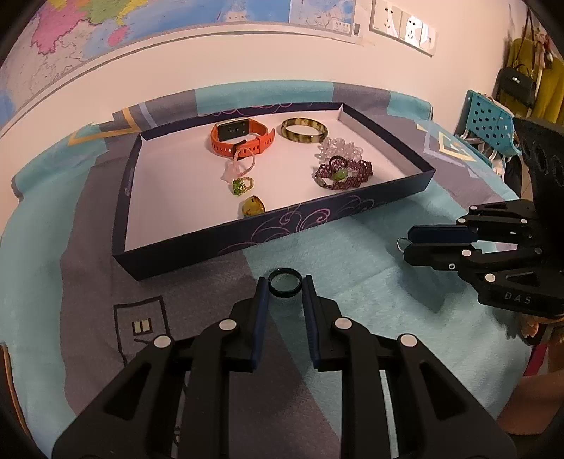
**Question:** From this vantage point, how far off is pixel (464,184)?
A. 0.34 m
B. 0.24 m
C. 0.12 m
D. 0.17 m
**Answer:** B

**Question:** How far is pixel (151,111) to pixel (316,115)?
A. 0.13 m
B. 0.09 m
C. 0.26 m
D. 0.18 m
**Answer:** C

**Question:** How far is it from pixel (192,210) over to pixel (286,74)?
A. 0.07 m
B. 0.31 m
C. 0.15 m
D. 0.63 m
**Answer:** B

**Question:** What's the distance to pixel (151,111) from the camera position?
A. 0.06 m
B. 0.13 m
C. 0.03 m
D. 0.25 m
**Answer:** D

